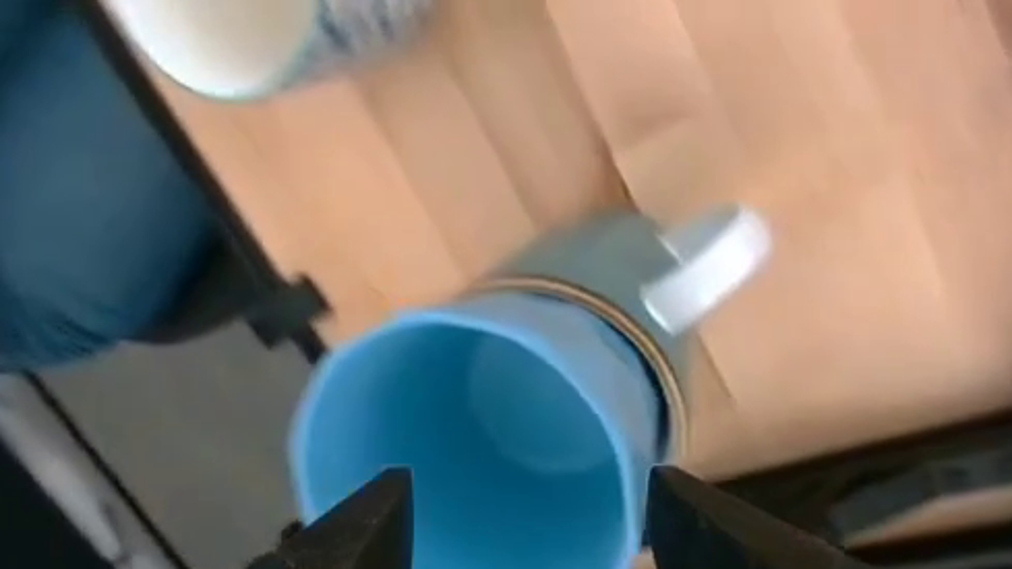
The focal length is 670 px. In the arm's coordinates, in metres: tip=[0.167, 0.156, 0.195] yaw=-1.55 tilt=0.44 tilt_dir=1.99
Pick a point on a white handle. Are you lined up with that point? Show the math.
White handle: at (710, 257)
Going straight down, the gripper lands at: (660, 272)
Error right in the picture ≈ 0.013 m
Error up in the picture ≈ 0.008 m
Picture right, in the arm's axes = (cos(yaw), sin(yaw)) = (cos(-1.55), sin(-1.55)) = (0.021, -1.000)
Picture up, in the arm's axes = (-sin(yaw), cos(yaw)) = (1.000, 0.021)
Move = error right · picture right + error up · picture up = 0.013 · (0.021, -1.000) + 0.008 · (1.000, 0.021) = (0.008, -0.013) m
New position = tip + move = (0.167, 0.156) + (0.008, -0.013) = (0.175, 0.143) m
Distance to move = √(0.008² + (-0.013)²) = 0.015 m
Lined up (within 0.02 m)? 0.015 < 0.02, so yes
